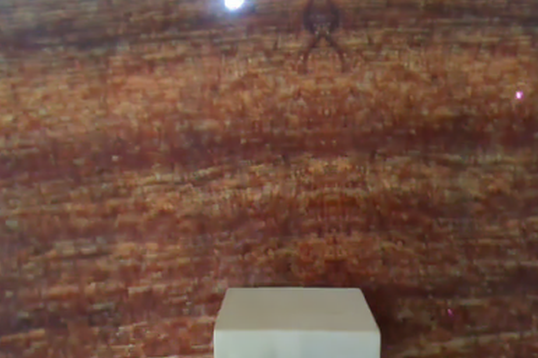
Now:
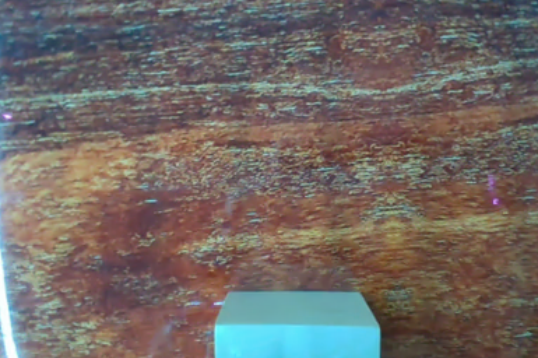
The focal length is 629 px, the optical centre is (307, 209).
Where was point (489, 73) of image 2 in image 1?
[443, 350]
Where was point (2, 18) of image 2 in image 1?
out of view
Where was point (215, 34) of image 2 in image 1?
[182, 311]
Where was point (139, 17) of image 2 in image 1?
[109, 296]
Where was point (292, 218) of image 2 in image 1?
out of view
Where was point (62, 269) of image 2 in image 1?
out of view
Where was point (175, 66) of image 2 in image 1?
[142, 341]
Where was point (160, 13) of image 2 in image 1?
[130, 292]
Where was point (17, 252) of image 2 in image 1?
out of view
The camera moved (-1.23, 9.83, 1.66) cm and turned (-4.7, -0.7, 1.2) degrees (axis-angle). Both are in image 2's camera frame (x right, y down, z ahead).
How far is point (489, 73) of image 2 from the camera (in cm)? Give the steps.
Same point in image 1: (443, 350)
Lens distortion: small
Without the rotation = (443, 350) rotated by (4.7, 0.7, -1.2) degrees = (451, 294)
Shift in y = 294 - 73 = 221 px
Pixels from centre = 294 - 209 = 85 px
Depth = (focal length * move down - pixels from centre * move ahead) / shift = (629 * 9.83 - 85 * 1.66) / 221 = (6183.07 - 141.1) / 221 = 6041.97 / 221 = 27.3 cm
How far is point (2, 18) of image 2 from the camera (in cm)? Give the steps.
Same point in image 1: out of view, so can't triangulate
Estimated depth ~ 26.3 cm
